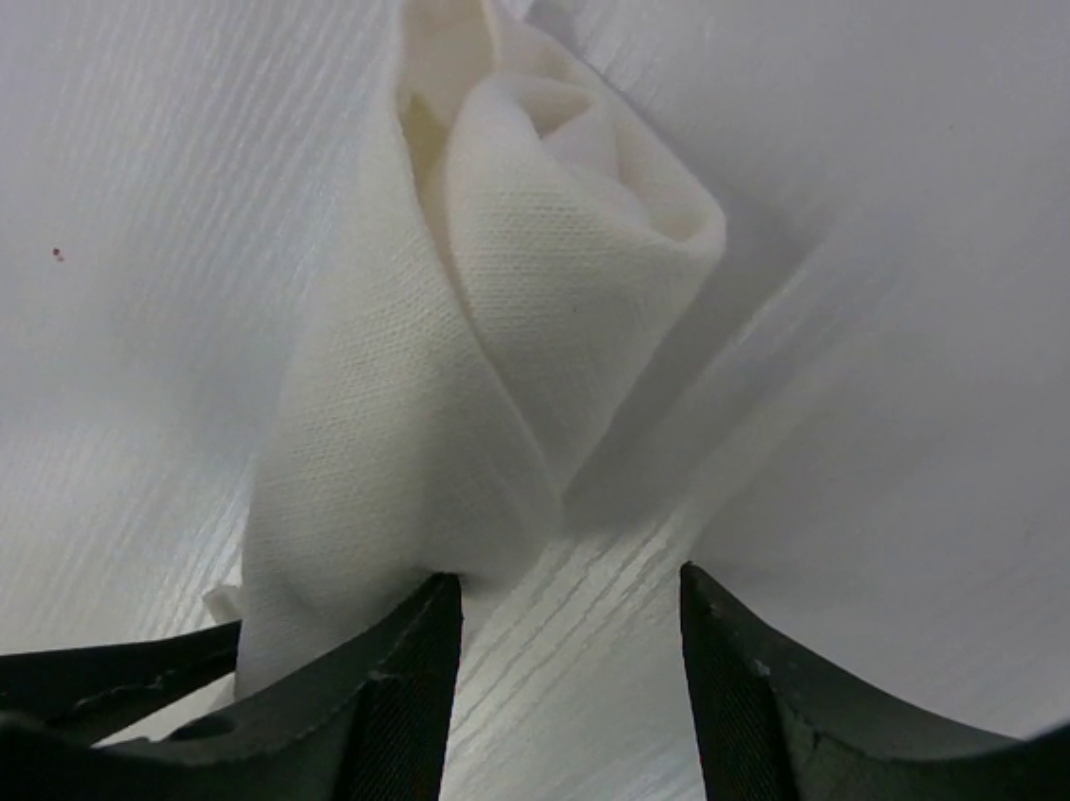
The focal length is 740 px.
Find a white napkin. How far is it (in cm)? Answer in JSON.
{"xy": [530, 240], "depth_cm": 11.3}
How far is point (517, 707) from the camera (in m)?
0.182
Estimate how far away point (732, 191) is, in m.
0.122
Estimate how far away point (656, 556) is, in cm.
15.3
